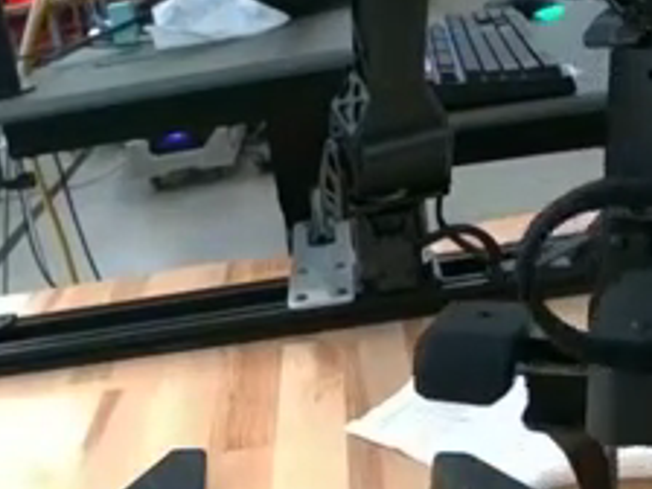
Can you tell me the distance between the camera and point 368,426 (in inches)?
22.50

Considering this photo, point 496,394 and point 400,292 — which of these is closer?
point 496,394

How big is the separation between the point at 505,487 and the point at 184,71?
3.141 feet

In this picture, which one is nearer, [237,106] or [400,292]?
[400,292]

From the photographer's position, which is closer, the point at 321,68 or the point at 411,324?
the point at 411,324

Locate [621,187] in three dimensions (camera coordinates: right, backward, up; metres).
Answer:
(0.097, -0.325, 0.018)

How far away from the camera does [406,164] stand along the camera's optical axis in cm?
65.3

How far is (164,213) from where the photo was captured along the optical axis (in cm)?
342.4

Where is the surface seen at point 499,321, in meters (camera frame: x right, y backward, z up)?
(0.067, -0.381, -0.031)

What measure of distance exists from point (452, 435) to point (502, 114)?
503 millimetres

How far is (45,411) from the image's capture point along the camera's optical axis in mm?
656

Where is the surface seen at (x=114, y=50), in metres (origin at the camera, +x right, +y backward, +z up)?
(-0.275, -1.223, 0.249)

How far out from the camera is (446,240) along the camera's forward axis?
2.447ft

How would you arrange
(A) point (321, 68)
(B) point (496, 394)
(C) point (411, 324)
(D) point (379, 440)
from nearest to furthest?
(B) point (496, 394) < (D) point (379, 440) < (C) point (411, 324) < (A) point (321, 68)

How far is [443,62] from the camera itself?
1.086 meters

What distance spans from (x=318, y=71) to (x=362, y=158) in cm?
34.7

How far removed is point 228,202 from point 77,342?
2766mm

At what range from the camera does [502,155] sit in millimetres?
982

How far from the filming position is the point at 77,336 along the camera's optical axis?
2.407 ft

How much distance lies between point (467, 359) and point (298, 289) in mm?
379

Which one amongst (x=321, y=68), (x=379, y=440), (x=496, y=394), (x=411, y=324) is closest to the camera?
(x=496, y=394)

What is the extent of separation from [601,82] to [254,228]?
7.306 ft

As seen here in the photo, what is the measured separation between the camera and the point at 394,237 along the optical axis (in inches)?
27.46
